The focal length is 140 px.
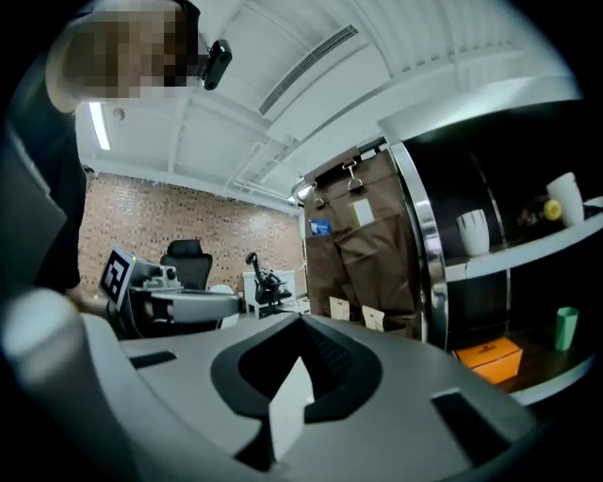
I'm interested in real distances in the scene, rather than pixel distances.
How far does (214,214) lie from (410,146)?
10.217ft

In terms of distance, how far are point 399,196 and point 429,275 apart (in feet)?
0.482

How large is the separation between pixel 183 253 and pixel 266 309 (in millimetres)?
1677

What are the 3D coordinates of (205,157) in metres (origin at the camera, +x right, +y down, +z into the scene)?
(-1.711, -1.483, 2.063)

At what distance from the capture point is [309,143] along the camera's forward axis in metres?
2.010

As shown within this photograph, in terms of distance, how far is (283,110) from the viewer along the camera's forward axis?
1342mm

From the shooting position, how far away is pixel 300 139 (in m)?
1.784

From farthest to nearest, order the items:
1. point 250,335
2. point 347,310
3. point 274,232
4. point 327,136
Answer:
point 274,232, point 327,136, point 347,310, point 250,335

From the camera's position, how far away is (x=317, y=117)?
1.443m

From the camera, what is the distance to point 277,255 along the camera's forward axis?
3470 mm

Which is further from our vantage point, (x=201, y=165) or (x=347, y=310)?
(x=201, y=165)

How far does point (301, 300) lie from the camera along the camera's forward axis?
122.95 inches

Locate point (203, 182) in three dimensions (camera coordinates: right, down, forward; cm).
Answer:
(-200.3, -119.8, 248.3)

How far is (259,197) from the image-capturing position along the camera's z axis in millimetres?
3349

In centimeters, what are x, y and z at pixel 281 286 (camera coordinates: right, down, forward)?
(-32.0, 74.1, 219.4)

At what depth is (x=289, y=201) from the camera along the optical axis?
3.778 metres

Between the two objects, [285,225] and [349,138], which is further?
[285,225]

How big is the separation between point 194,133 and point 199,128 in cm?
12.5

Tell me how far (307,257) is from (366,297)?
6.39 inches

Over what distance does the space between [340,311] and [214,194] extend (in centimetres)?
322.6

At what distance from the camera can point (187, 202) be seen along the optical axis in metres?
2.250

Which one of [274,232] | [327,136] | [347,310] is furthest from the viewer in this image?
[274,232]

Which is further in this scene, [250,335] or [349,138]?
[349,138]
